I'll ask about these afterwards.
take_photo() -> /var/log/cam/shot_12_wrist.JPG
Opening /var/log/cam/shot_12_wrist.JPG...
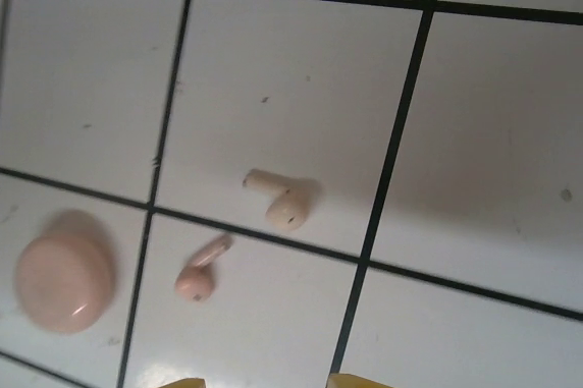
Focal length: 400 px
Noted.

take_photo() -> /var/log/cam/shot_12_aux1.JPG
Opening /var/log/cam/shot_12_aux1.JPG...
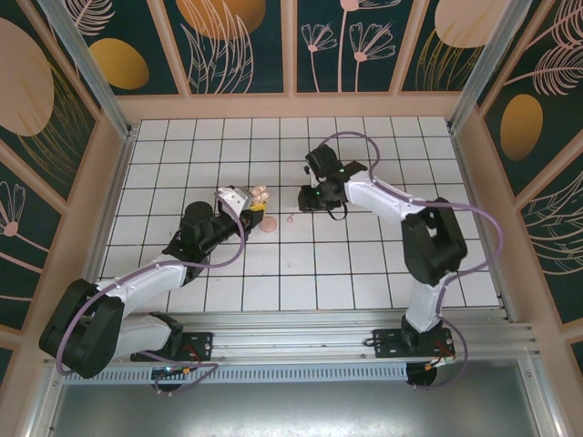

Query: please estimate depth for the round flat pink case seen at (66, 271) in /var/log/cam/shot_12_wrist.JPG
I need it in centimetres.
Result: 18.5 cm
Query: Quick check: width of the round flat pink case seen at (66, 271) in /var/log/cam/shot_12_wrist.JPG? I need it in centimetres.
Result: 4.6 cm
